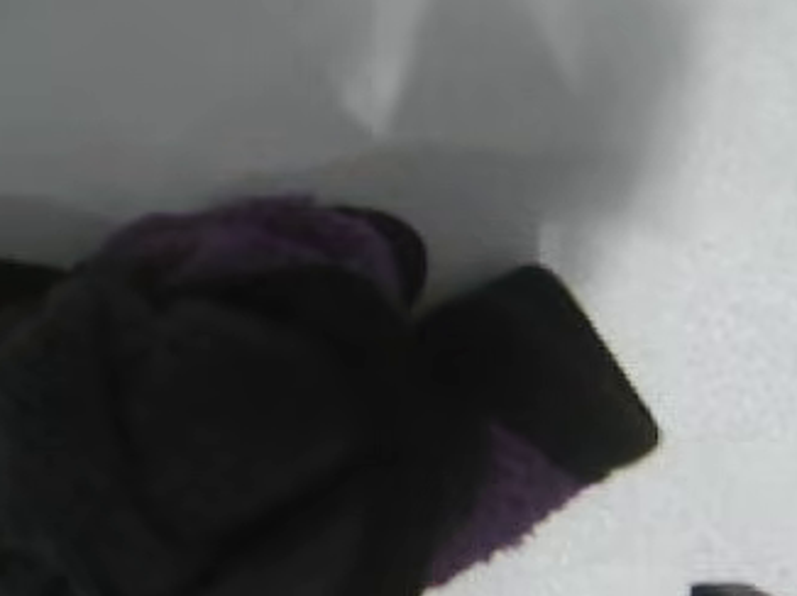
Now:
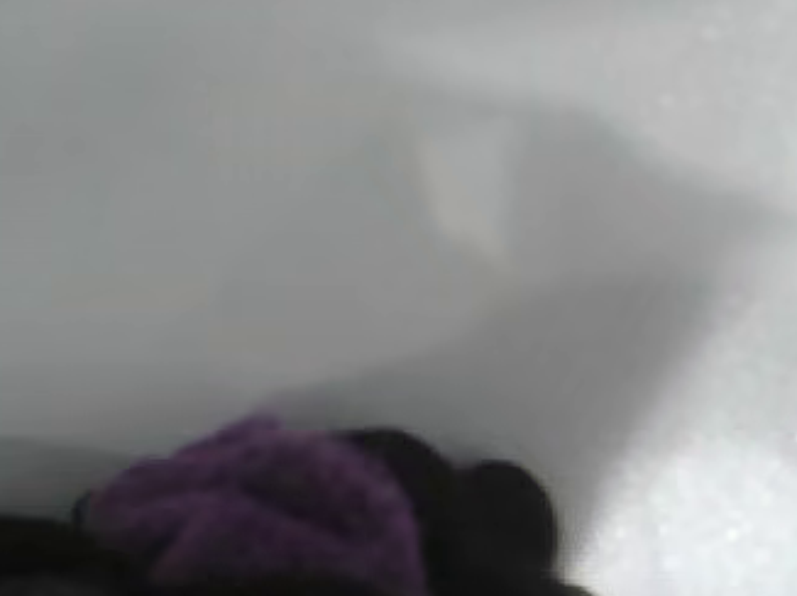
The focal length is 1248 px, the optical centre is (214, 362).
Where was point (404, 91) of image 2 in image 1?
out of view
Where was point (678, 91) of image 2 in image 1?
out of view
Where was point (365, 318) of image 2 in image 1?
[315, 112]
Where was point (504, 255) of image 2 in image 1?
[430, 53]
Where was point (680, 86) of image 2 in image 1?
out of view
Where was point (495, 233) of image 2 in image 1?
[422, 34]
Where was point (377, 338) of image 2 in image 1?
[326, 129]
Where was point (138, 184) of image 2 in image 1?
out of view
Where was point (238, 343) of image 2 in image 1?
[209, 136]
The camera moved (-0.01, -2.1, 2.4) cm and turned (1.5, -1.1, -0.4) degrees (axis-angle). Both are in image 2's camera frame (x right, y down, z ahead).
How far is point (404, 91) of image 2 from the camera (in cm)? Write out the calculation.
Same point in image 1: out of view, so can't triangulate
Depth by eye ≈ 11.5 cm
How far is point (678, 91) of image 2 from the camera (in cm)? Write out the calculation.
Same point in image 1: out of view, so can't triangulate
Depth by eye ≈ 11.2 cm
